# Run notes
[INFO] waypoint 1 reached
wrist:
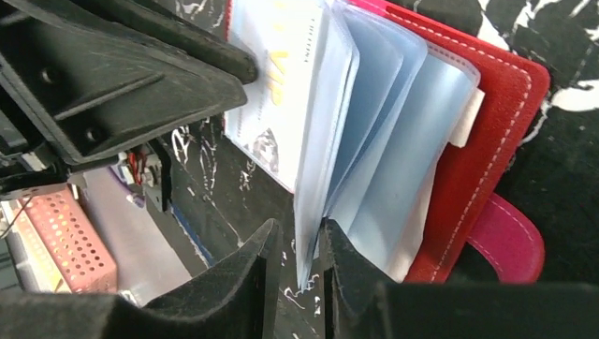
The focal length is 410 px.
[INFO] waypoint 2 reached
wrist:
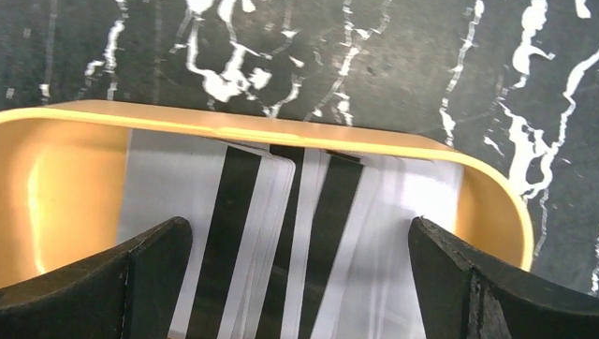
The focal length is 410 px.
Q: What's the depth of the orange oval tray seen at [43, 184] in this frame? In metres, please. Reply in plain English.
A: That's 0.162m.
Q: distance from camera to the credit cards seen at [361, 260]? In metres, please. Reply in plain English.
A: Its depth is about 0.161m.
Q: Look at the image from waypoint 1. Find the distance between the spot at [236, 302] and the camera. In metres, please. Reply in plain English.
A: 0.074m or so.
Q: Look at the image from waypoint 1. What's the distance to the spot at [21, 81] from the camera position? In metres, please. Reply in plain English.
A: About 0.164m from the camera.
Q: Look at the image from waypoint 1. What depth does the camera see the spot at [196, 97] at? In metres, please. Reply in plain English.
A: I'd estimate 0.178m.
